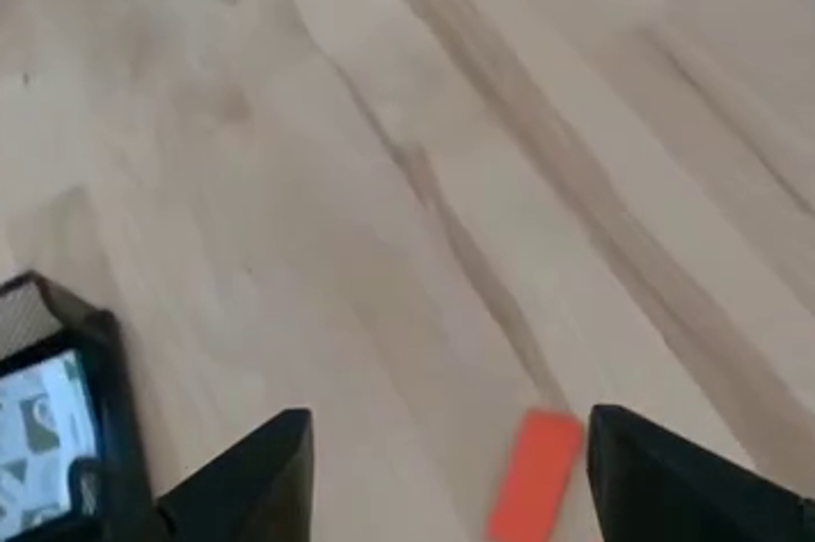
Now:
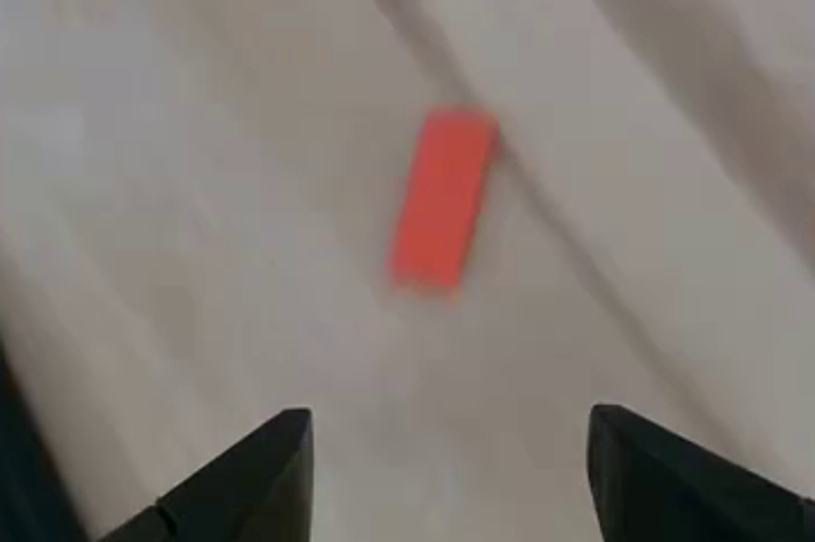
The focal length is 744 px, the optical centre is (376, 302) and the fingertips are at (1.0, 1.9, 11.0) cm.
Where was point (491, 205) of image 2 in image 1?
[574, 491]
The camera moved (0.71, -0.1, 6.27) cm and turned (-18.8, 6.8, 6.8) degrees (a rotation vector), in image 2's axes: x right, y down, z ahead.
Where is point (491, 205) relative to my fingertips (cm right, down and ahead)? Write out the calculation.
Same point in image 1: (574, 491)
Lens distortion: small, but there's too little parallax to triangulate reliably
Depth by eye ≈ 20.8 cm
Right of the camera = (x - centre x) * depth / focal length = (491 - 376) * 20.8 / 744 = 3.2 cm
Down from the camera = (y - centre y) * depth / focal length = (205 - 302) * 20.8 / 744 = -2.7 cm
Offset = (right, down, depth) - fingertips = (3.2, -2.7, 20.8) - (1.0, 1.9, 11.0) = (2.2, -4.6, 9.8) cm
Is that point where the fingertips would close? no
